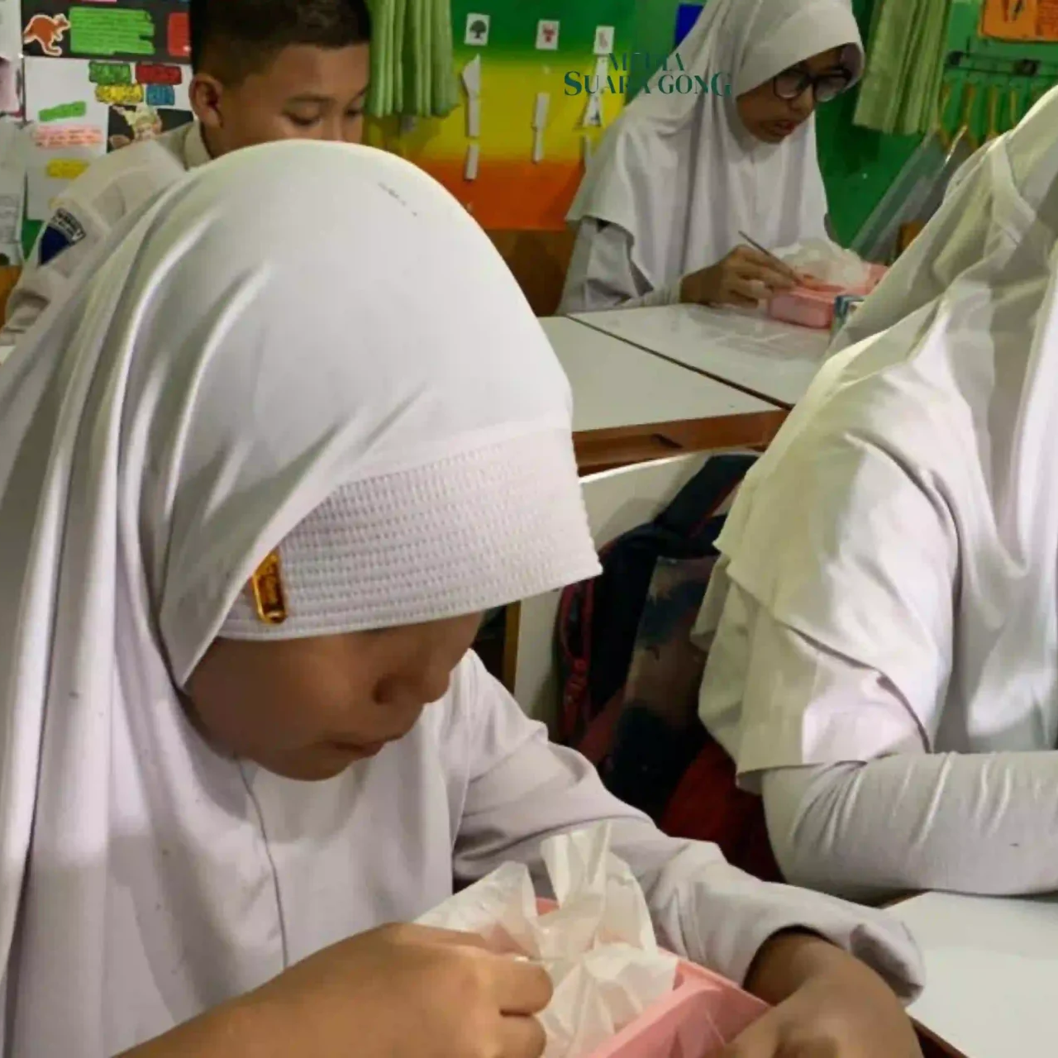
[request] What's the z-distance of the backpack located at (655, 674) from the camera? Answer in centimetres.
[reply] Approximately 135.9 centimetres.
